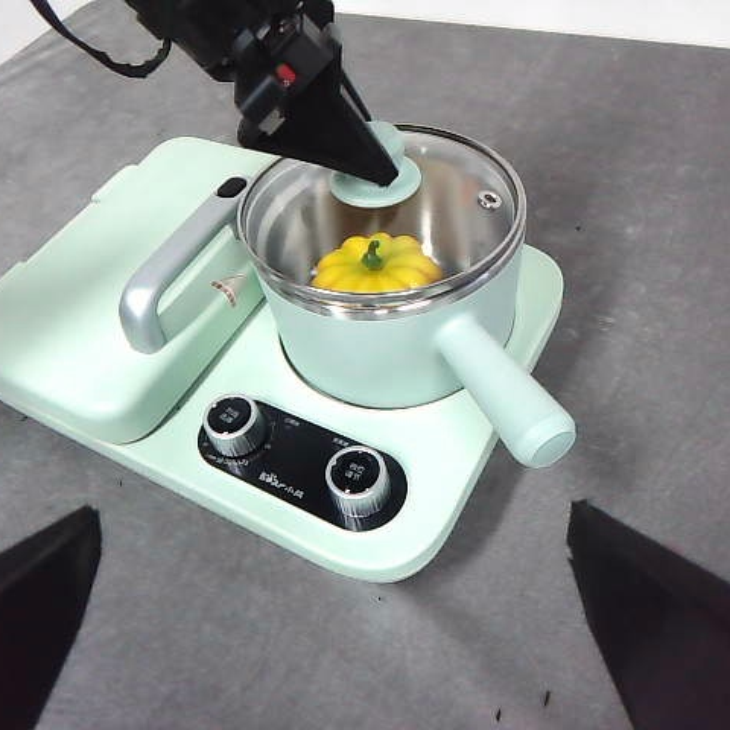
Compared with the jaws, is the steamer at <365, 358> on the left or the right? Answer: Right.
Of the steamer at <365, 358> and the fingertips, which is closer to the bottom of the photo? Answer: The fingertips.
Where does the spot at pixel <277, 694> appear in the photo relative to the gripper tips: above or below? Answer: Below.
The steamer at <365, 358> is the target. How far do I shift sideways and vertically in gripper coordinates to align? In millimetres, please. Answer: Right: 18mm, down: 58mm.
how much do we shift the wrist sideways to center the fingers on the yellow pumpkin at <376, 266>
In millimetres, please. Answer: Right: 25mm.
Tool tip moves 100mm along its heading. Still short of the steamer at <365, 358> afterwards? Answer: Yes.
